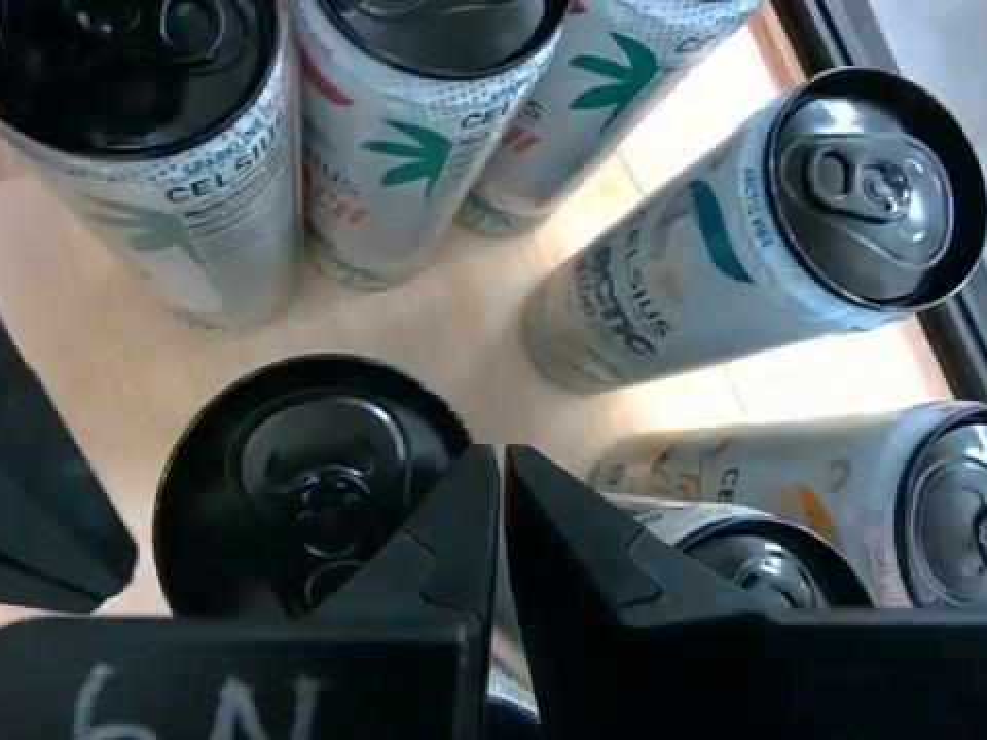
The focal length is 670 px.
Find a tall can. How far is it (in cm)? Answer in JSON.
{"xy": [811, 237], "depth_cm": 13.4}
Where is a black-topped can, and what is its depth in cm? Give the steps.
Pixel: (321, 445)
Endpoints: (169, 601), (397, 373)
Apparent span = √((397 − 169)² + (601 − 373)²) = 322 px
True span ≈ 5.0 cm
Distance = focal length × true span ÷ apparent span = 670 × 5.0 ÷ 322 = 10.4 cm
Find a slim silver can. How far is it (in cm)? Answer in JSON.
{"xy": [953, 490], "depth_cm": 13.3}
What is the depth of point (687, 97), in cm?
36.7
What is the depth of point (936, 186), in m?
0.142
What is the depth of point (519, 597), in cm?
9.4
